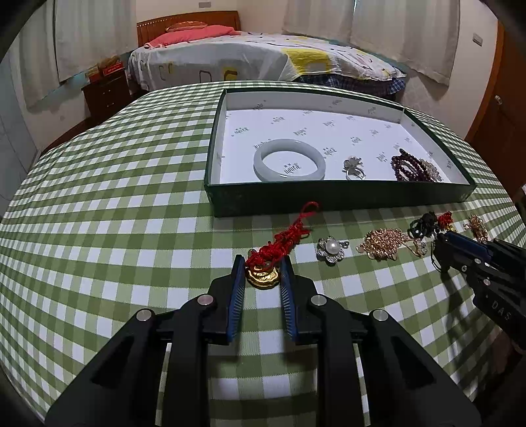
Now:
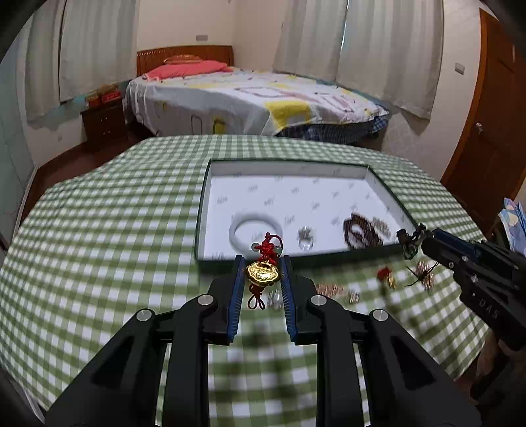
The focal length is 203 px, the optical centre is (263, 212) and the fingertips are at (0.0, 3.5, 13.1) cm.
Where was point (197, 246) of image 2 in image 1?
[210, 174]
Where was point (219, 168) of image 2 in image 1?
[235, 100]
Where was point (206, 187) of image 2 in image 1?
[220, 115]
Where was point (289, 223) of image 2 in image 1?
[330, 154]
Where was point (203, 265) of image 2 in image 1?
[218, 198]
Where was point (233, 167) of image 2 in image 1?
[252, 98]
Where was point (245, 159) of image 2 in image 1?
[267, 88]
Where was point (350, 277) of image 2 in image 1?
[411, 221]
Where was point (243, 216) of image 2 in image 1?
[270, 145]
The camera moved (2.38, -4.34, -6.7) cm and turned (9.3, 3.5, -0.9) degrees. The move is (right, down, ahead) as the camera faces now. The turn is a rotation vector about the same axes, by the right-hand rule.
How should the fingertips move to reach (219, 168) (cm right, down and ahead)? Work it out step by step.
Same point in image 1: (235, 100)
Lens distortion: too large to triangulate
Depth ≈ 35.4 cm
Right of the camera ≈ -7.9 cm
Down from the camera ≈ -7.8 cm
Offset = (right, down, depth) - fingertips = (-7.9, -7.8, 35.4) - (0.0, 3.5, 13.1) = (-7.9, -11.3, 22.3) cm
Between the fingers? no
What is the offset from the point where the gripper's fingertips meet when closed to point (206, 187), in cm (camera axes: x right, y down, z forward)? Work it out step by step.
Same point in image 1: (220, 115)
Lens distortion: too large to triangulate
Depth ≈ 29.7 cm
Right of the camera ≈ -8.5 cm
Down from the camera ≈ -3.8 cm
Offset = (right, down, depth) - fingertips = (-8.5, -3.8, 29.7) - (0.0, 3.5, 13.1) = (-8.5, -7.3, 16.6) cm
Between the fingers? no
